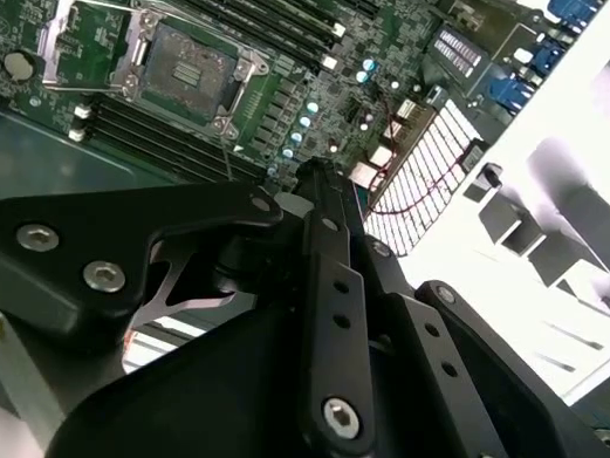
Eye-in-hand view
camera range to the point at (184, 114) (centimeters):
34.8
the point at (46, 320) range from camera (centimeters):
7.1
depth to the point at (587, 162) (centimeters):
38.0
depth to the point at (553, 182) (centimeters):
39.0
estimated 3D distance, the point at (508, 26) to the point at (587, 396) (centimeters):
199.6
